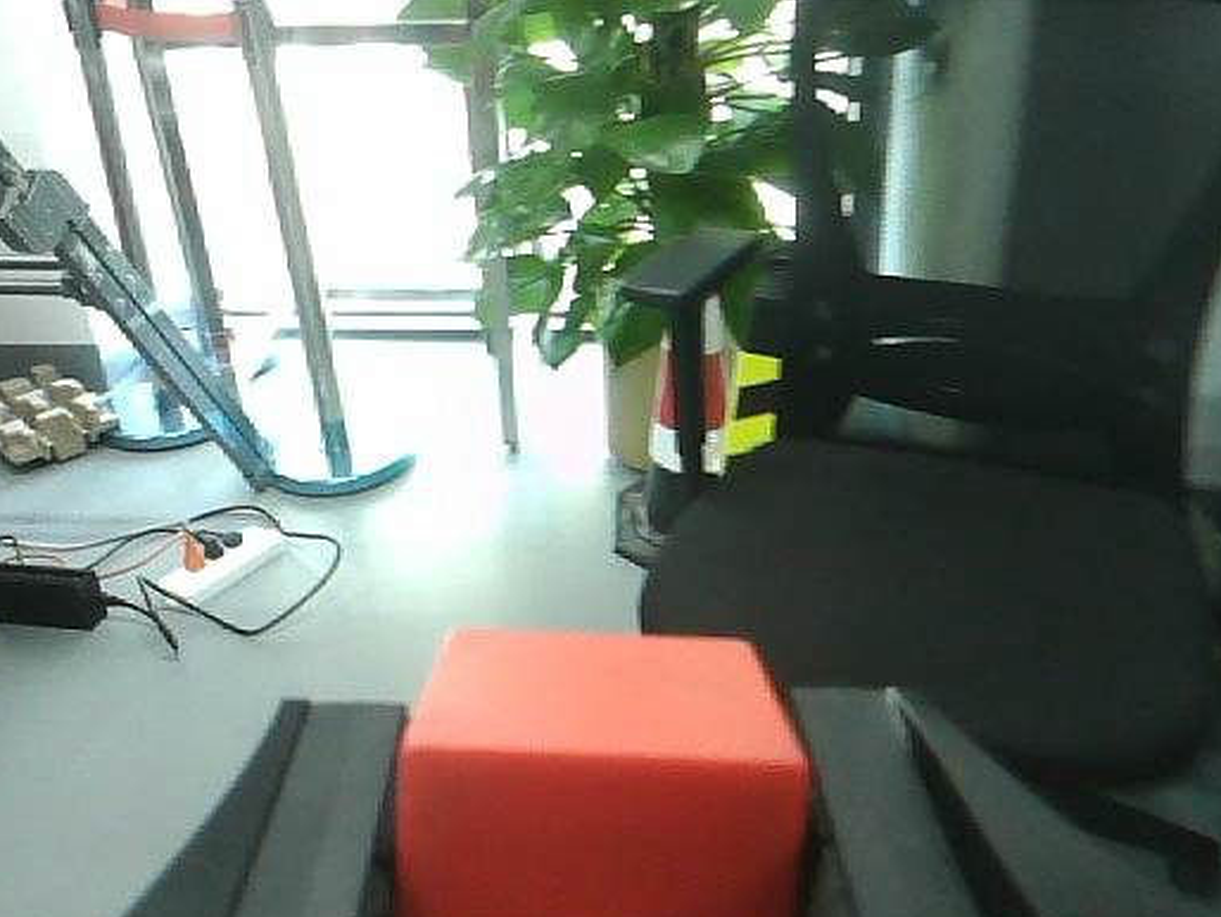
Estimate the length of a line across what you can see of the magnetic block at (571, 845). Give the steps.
Real span ≈ 3.1 cm
Edge pixels: (397, 845), (801, 845)
Span in the image = 801 − 397 = 404 px
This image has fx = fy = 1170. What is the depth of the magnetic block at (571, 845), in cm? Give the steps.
Distance = focal length × real span ÷ span in the image = 1170 × 3.1 ÷ 404 = 9.0 cm
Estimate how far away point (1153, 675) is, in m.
0.95
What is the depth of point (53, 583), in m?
1.83
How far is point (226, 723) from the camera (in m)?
1.62
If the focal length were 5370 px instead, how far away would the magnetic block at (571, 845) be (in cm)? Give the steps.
Distance = focal length × real span ÷ span in the image = 5370 × 3.1 ÷ 404 = 41.2 cm
